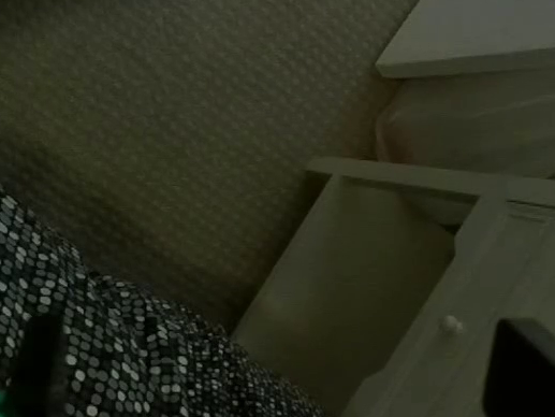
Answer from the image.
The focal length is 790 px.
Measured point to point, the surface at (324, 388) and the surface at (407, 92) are 0.48m apart.
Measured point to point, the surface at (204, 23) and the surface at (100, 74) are 0.18m apart.
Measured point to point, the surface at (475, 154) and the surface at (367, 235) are 0.21m apart.
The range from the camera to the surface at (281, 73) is 1.28m.
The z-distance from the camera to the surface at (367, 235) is 1.25m.
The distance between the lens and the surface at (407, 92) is 1.30m.
